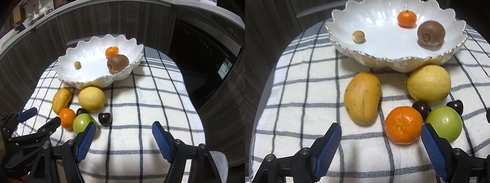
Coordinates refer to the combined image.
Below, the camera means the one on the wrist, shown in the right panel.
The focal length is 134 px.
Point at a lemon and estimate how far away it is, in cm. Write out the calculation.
Position in the image: (428, 83)
Edges: (423, 65), (434, 103)
Size in the image = √((434 - 423)² + (103 - 65)²) = 40 px
Actual size ≈ 5.1 cm
Distance = focal length · actual size / size in the image = 134 · 5.1 / 40 = 17.1 cm
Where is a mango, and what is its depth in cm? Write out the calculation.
Position in the image: (362, 100)
Edges: (357, 123), (367, 71)
Size in the image = √((367 - 357)² + (123 - 71)²) = 53 px
Actual size ≈ 7.2 cm
Distance = focal length · actual size / size in the image = 134 · 7.2 / 53 = 18.2 cm
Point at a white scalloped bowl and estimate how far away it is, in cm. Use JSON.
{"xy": [382, 44], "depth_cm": 26.5}
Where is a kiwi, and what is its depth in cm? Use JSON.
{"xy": [430, 33], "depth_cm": 22.1}
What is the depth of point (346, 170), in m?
0.14
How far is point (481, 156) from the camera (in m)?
0.13
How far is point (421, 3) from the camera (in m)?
0.29
